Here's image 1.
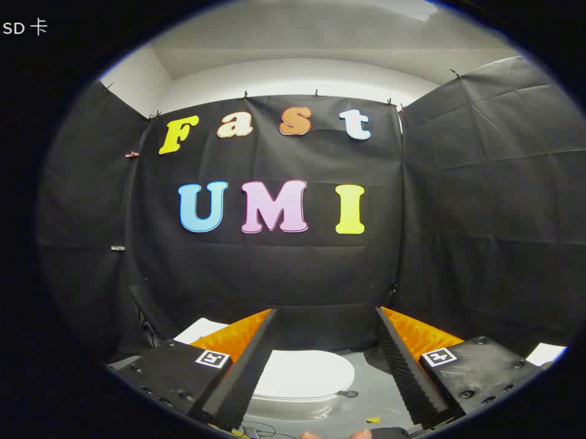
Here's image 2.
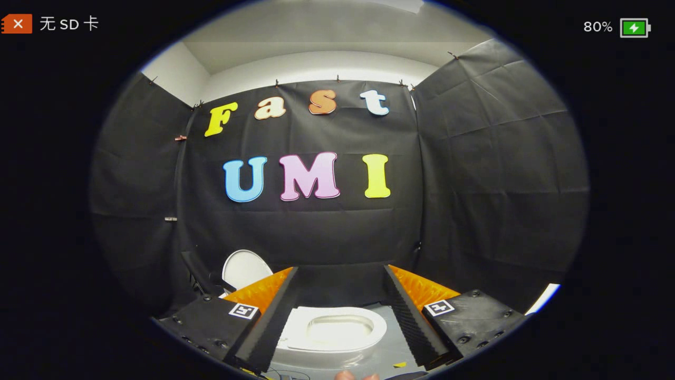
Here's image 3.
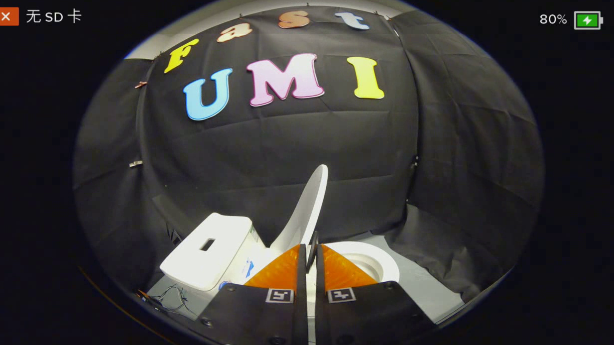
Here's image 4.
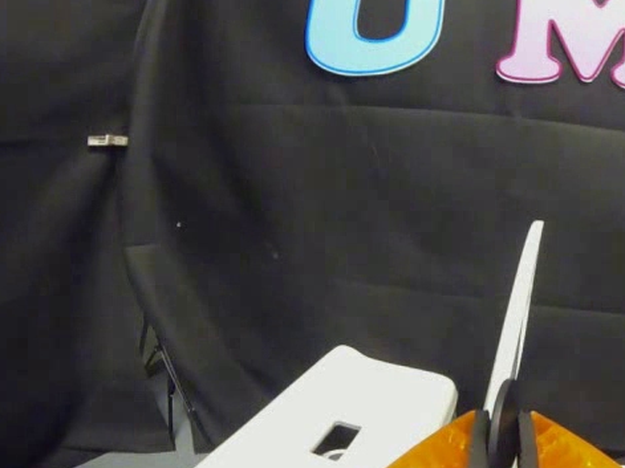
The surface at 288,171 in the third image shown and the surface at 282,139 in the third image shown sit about 19.4 centimetres from each other.
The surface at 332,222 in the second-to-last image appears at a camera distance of 99.4 centimetres.
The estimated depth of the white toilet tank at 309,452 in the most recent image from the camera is 39.8 centimetres.
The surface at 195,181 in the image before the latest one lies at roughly 84.5 centimetres from the camera.
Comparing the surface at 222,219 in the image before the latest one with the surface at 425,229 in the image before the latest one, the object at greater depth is the surface at 425,229 in the image before the latest one.
